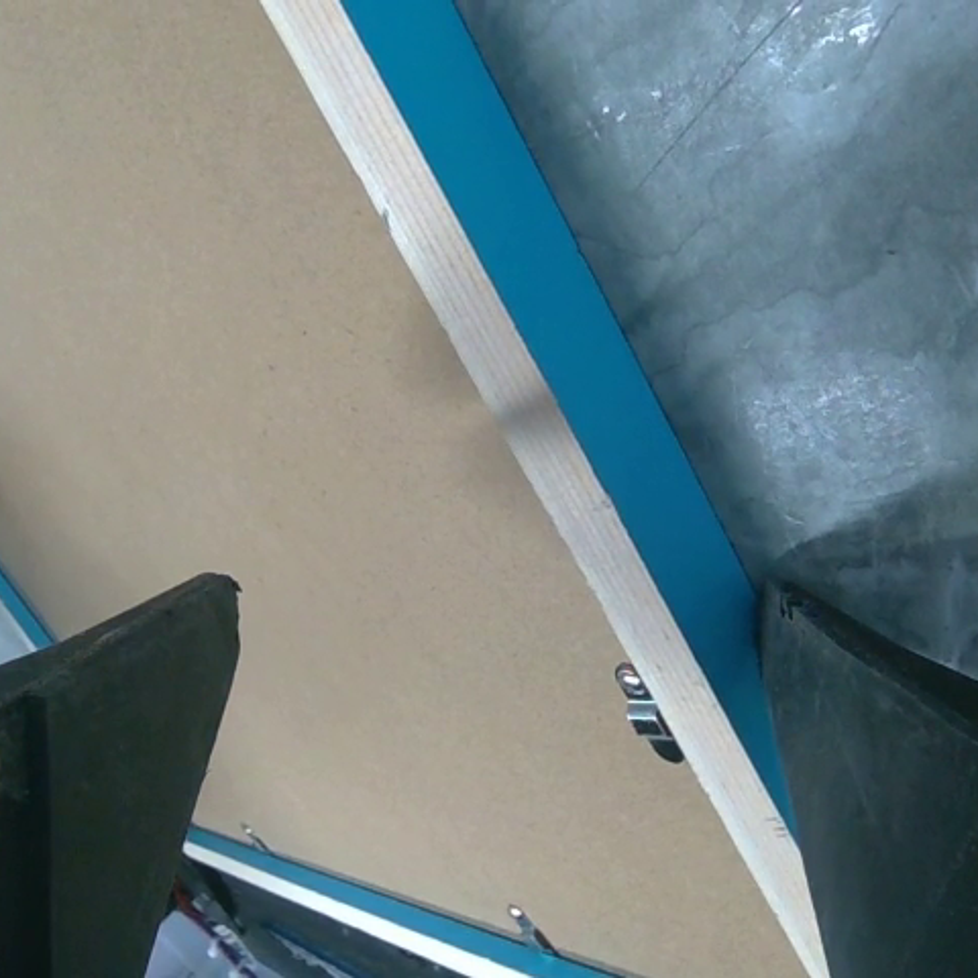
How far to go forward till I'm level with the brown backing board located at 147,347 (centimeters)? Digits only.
9.4
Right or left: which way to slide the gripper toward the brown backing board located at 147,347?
left
